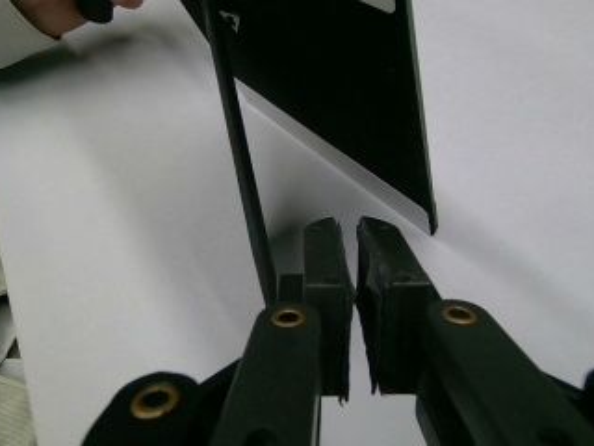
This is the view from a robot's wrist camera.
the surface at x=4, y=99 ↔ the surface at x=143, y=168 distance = 170 mm.
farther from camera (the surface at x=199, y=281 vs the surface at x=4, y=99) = The surface at x=4, y=99.
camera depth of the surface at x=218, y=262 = 210 mm.
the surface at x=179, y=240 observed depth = 223 mm.
